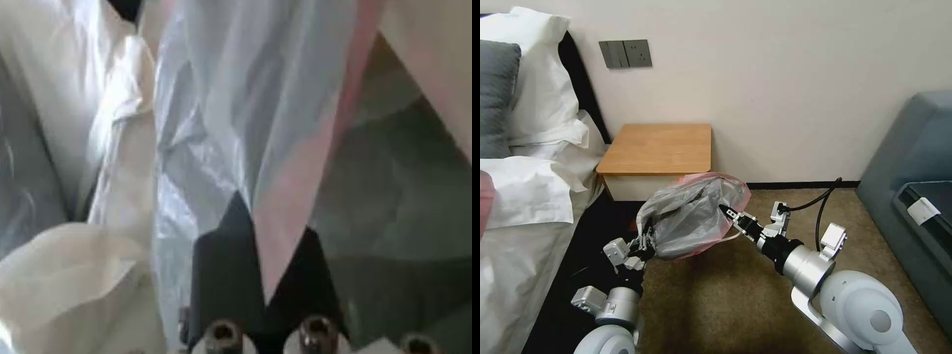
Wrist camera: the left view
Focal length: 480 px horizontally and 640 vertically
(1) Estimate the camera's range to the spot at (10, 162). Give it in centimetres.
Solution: 65.5 cm
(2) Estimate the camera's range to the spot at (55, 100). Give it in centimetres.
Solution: 72.7 cm
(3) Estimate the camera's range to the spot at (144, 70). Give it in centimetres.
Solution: 68.3 cm
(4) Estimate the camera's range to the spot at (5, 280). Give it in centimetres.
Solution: 42.3 cm
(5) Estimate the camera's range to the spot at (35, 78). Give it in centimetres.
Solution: 72.2 cm
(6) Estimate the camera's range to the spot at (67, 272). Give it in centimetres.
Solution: 45.9 cm
